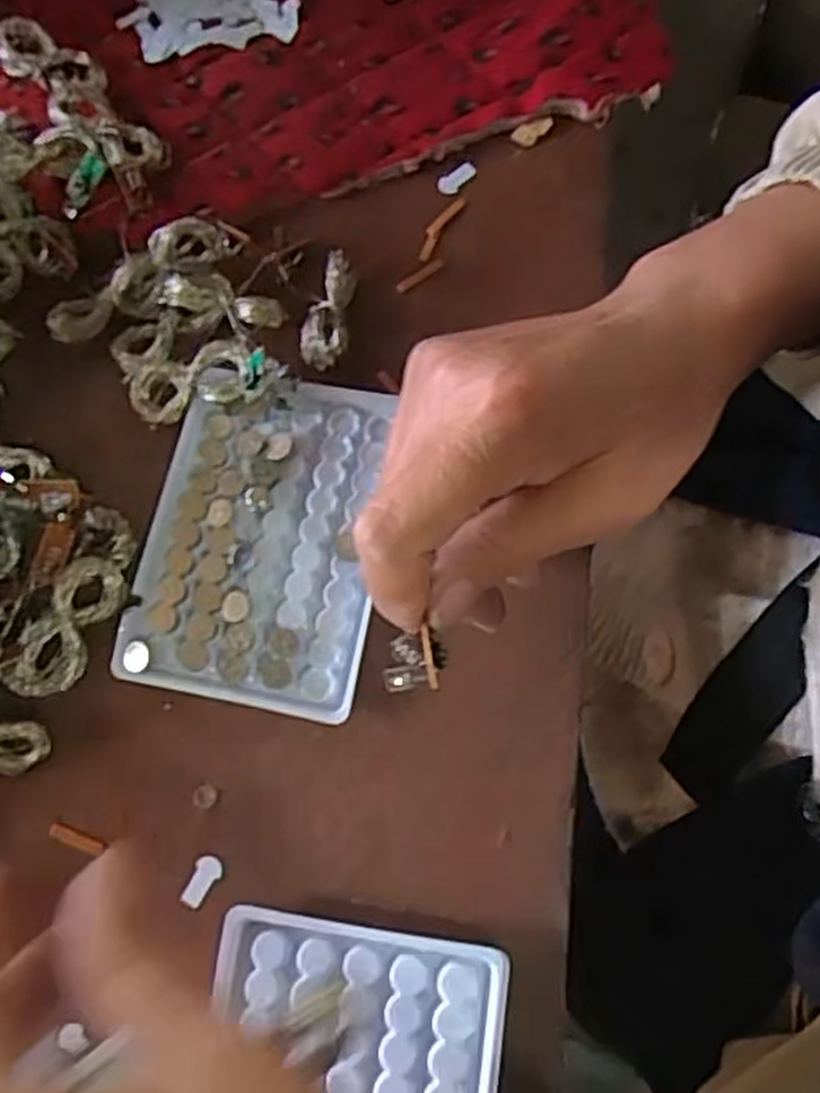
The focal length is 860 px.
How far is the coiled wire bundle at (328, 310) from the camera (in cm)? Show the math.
Opposite edges: (349, 261), (310, 368)
Actual span: about 4.6 cm
Span in pixels = sqrt((349 - 310)^2 + (368 - 261)^2) = 114 px
Distance = focal length * actual span / span in pixels = 860 * 4.6 / 114 = 34.7 cm
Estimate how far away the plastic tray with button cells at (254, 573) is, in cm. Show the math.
Opposite edges: (300, 381), (232, 703)
Actual span: about 12.7 cm
Span in pixels = sqrt((300 - 232)^2 + (703 - 381)^2) = 329 px
Distance = focal length * actual span / span in pixels = 860 * 12.7 / 329 = 33.2 cm
